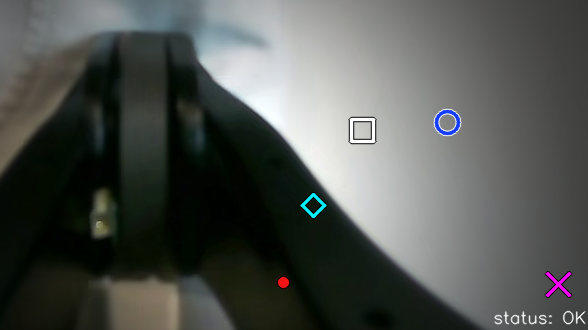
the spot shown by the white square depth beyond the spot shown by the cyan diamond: 70 mm
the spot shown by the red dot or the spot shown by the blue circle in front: the spot shown by the red dot
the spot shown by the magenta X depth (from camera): 156 mm
